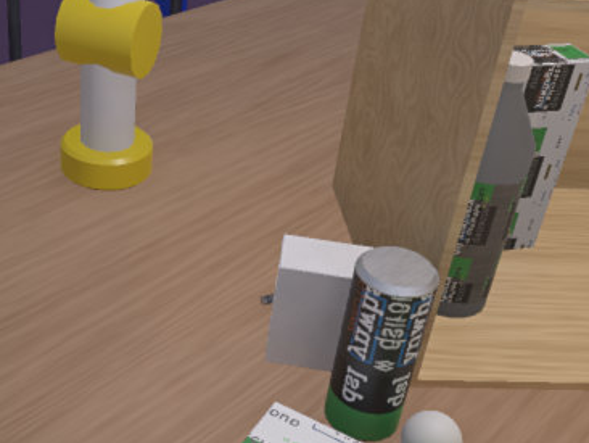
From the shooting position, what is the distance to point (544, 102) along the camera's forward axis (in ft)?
2.504

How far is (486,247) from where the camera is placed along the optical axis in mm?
711

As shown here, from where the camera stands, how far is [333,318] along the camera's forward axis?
65.0 centimetres

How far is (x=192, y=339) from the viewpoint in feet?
2.249

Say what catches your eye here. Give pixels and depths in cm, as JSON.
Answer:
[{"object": "ball", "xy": [430, 434], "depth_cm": 58.5}]

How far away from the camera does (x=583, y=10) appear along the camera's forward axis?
0.531 metres

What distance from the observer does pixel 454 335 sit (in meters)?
0.725

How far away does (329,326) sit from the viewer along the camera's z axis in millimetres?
654

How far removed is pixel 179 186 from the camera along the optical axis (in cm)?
88.1
